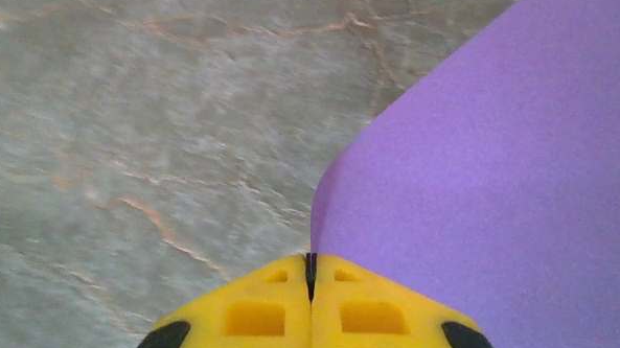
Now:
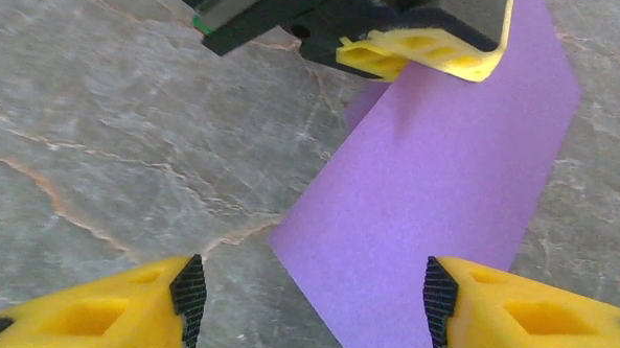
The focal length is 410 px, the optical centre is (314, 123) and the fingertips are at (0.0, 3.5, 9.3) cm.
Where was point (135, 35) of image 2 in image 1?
[199, 58]
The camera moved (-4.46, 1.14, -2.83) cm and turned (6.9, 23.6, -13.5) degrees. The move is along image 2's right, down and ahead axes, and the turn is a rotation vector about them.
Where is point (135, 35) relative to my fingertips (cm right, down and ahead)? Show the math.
Match in image 1: (199, 58)
Lens distortion: small
With the camera's turn undone = (199, 58) rotated by (-6.9, -23.6, 13.5) degrees = (4, 46)
Parallax in x = 4 - 135 = -131 px
Pixels from centre = 4 - 314 = -310 px
Depth = (focal length × move right - pixels from centre × move ahead) / parallax = (410 × (-4.46) - (-310) × (-2.83)) / (-131) = (-1828.6 - 877.3) / (-131) = -2705.9 / (-131) = 20.7 cm
Right of the camera = (x - centre x) × depth / focal length = (135 - 314) × 20.7 / 410 = -9.0 cm
Down from the camera = (y - centre y) × depth / focal length = (35 - 123) × 20.7 / 410 = -4.4 cm
From the fingertips = (right, down, depth) - fingertips = (-9.0, -4.4, 20.7) - (0.0, 3.5, 9.3) = (-9.0, -7.9, 11.4) cm
Is that point where the fingertips would close? no
